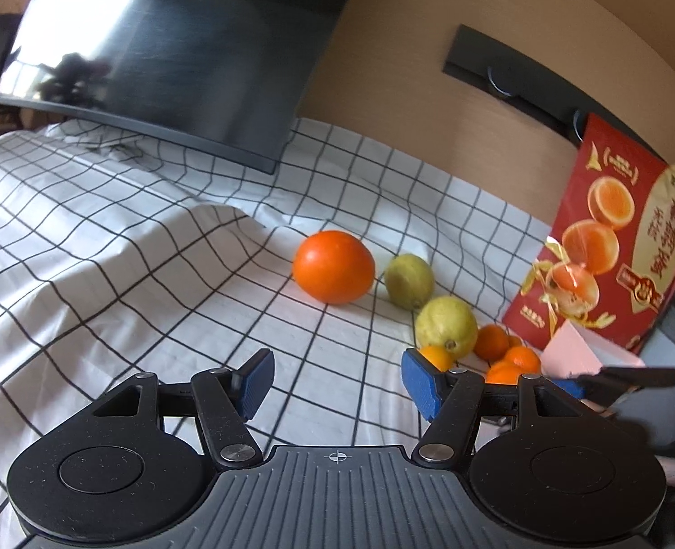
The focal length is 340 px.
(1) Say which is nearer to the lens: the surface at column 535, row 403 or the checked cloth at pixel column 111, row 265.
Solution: The surface at column 535, row 403
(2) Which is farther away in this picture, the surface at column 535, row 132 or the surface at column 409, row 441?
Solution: The surface at column 535, row 132
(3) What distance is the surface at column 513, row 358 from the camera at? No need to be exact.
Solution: 296mm
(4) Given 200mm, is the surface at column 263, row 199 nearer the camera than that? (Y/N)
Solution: N
